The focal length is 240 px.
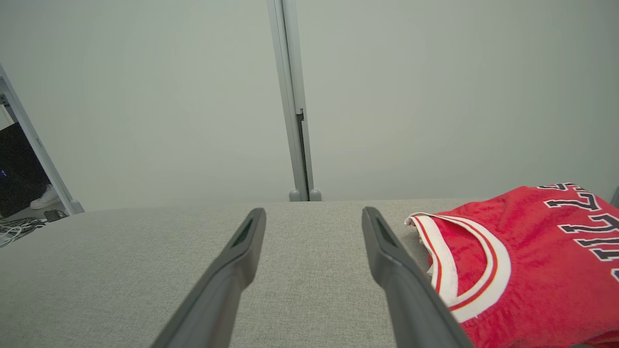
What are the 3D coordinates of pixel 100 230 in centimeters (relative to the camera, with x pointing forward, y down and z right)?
(45.6, 11.4, -40.9)

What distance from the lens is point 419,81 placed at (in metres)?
0.615

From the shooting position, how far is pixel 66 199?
989mm

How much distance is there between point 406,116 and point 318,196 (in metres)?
0.362

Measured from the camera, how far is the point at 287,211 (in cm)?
42.9

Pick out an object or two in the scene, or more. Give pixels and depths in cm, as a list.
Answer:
- garment [532,261]: 19.7 cm

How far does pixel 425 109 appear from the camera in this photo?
63.9 centimetres

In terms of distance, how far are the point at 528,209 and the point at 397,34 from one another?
0.512 m

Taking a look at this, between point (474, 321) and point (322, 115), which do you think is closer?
point (474, 321)

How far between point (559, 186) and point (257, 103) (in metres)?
0.661

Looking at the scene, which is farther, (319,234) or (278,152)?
(278,152)

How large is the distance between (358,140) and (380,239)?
0.640 meters

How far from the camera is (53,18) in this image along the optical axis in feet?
2.262

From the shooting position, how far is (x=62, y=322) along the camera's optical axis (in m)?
0.246

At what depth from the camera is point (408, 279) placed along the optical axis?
7.1 cm

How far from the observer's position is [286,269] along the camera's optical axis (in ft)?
0.926

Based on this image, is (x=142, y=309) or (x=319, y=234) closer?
(x=142, y=309)

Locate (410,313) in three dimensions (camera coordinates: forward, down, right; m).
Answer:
(0.063, 0.038, 0.027)
